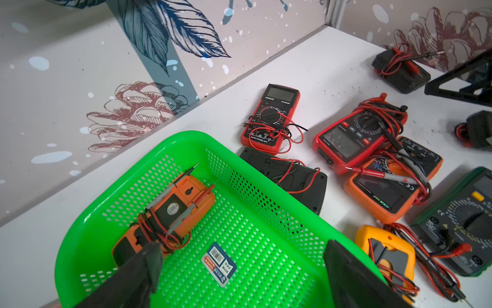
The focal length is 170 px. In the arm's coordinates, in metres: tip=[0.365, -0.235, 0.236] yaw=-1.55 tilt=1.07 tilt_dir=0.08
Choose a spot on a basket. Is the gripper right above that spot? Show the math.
Basket: pixel (266, 253)
Where the gripper would land: (259, 266)
Gap right in the image ~ 0.013 m
Gap up in the image ~ 0.017 m
Image right, in the arm's axes = (cos(yaw), sin(yaw)) = (cos(-1.55), sin(-1.55)) = (0.021, -1.000)
Image up, in the arm's axes = (-sin(yaw), cos(yaw)) = (1.000, 0.021)
Move = gap right * image right + gap up * image up = 0.013 * (0.021, -1.000) + 0.017 * (1.000, 0.021) = (0.017, -0.013) m
Goal = tip + move = (0.365, -0.235) + (0.017, -0.013) = (0.382, -0.248) m
Distance to move = sqrt(0.017**2 + (-0.013)**2) = 0.021 m
Lined up (within 0.02 m)? 0.021 >= 0.02, so no
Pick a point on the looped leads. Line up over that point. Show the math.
Looped leads: pixel (160, 232)
Where the gripper would land: (259, 266)
Gap right in the image ~ -0.151 m
Gap up in the image ~ 0.042 m
Image right, in the arm's axes = (cos(yaw), sin(yaw)) = (cos(-1.55), sin(-1.55)) = (0.021, -1.000)
Image up, in the arm's axes = (-sin(yaw), cos(yaw)) = (1.000, 0.021)
Move = gap right * image right + gap up * image up = -0.151 * (0.021, -1.000) + 0.042 * (1.000, 0.021) = (0.039, 0.152) m
Goal = tip + move = (0.365, -0.235) + (0.039, 0.152) = (0.404, -0.083) m
Distance to move = sqrt(0.039**2 + 0.152**2) = 0.157 m
Lined up before moving (within 0.02 m)? 0.157 >= 0.02, so no
